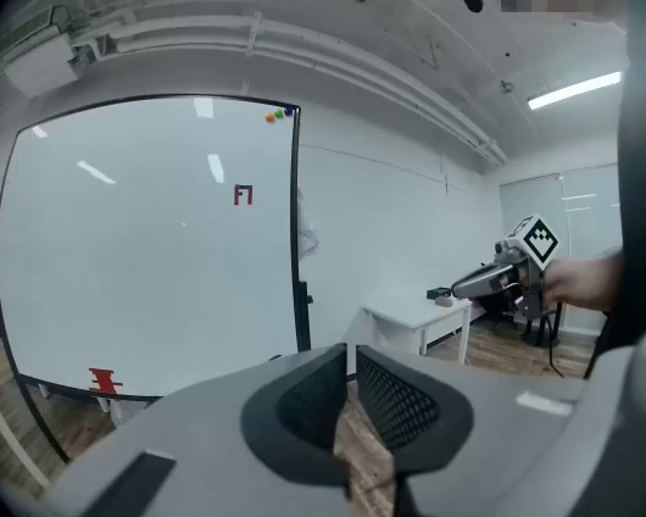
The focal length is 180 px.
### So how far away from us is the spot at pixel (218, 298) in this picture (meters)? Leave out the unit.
0.460

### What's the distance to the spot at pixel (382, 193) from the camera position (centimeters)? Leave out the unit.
170.4

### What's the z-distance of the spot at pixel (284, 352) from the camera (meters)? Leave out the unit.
0.521

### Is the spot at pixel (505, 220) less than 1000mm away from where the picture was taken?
nope

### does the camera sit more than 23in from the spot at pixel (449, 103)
yep

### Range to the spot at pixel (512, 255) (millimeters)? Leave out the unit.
208

